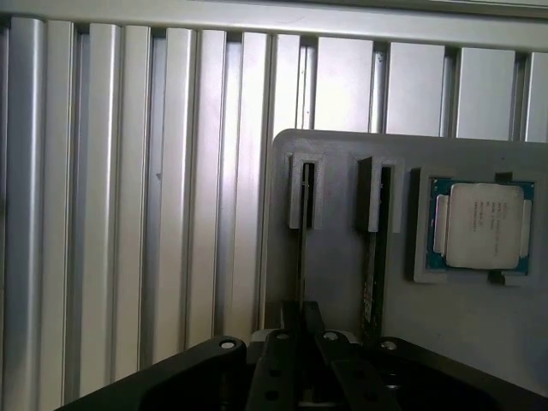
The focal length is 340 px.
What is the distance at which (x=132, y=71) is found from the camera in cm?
17.9

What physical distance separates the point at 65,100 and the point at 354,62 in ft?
0.513

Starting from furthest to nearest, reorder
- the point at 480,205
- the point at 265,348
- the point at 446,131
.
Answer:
the point at 446,131
the point at 480,205
the point at 265,348

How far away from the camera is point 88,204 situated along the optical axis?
0.180m

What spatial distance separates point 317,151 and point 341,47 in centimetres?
5.9

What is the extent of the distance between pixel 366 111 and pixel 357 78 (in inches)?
0.73

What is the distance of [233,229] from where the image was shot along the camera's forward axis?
18.5cm

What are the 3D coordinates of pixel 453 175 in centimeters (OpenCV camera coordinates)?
(9.1, -1.7, 16.8)

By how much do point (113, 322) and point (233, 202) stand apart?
9.3 cm

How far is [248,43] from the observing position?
0.591 feet

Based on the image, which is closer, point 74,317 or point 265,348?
point 265,348

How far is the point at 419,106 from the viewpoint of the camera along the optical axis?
18.3 centimetres

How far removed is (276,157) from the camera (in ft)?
0.580

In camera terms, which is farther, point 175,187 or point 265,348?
point 175,187

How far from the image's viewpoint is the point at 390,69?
0.598ft

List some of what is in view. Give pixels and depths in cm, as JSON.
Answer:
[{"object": "square silver processor", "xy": [479, 223], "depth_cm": 16.6}, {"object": "grey holder", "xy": [342, 171], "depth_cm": 17.6}, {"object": "ram", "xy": [304, 256], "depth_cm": 17.2}]

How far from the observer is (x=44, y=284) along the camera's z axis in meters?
0.180

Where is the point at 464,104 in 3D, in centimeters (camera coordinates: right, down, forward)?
(10.5, -5.8, 18.4)
